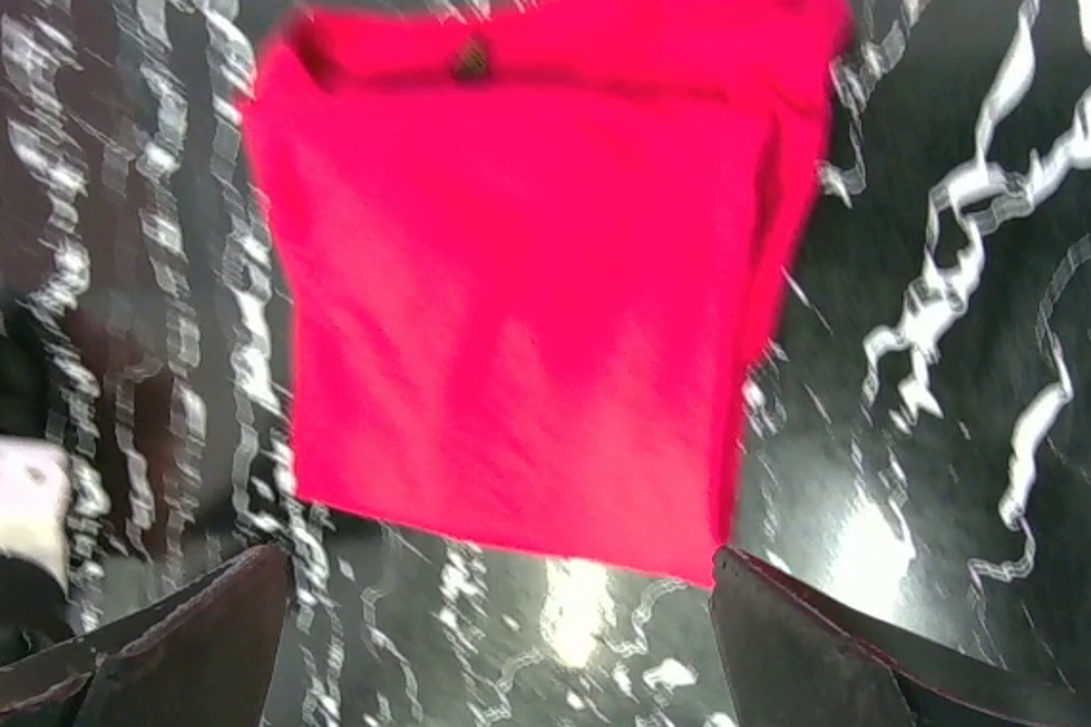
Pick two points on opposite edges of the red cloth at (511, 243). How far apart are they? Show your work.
Real size: about 20.9 cm
Endpoints: (269, 199), (779, 293)
Size in the image = sqrt((779 - 269)^2 + (293 - 199)^2) = 519 px
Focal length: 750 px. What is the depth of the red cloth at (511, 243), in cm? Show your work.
Distance from the camera = focal length * real size / size in the image = 750 * 20.9 / 519 = 30.2 cm
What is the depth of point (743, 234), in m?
0.253
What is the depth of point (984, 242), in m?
0.246
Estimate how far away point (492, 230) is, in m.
0.285
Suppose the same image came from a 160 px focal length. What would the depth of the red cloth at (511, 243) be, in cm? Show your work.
Distance from the camera = focal length * real size / size in the image = 160 * 20.9 / 519 = 6.4 cm
